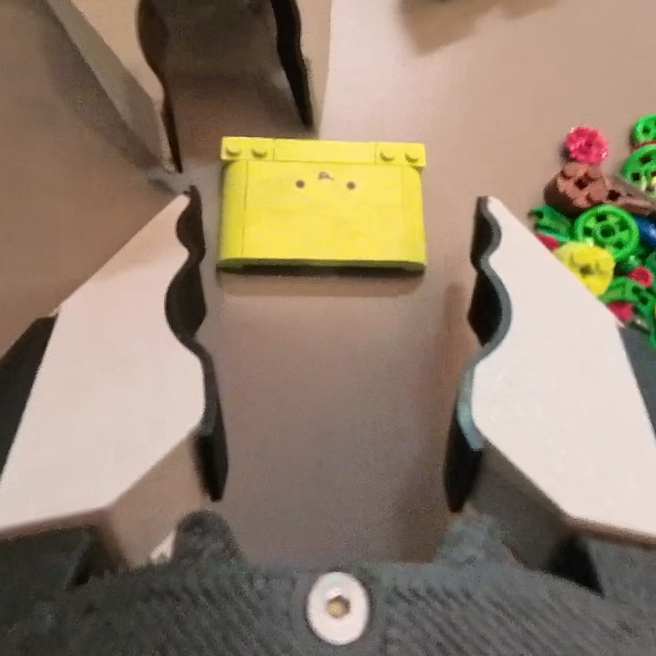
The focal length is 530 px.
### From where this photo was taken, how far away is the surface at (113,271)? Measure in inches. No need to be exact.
It's 4 in away.

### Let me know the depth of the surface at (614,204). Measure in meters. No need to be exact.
The camera is 0.16 m from the surface at (614,204).

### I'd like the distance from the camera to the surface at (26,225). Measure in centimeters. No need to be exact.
Somewhere near 16 cm.

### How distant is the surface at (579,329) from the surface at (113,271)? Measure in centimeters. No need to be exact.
It's about 8 cm.

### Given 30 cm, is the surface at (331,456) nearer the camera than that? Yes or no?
yes

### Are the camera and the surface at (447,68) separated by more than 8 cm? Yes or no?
yes

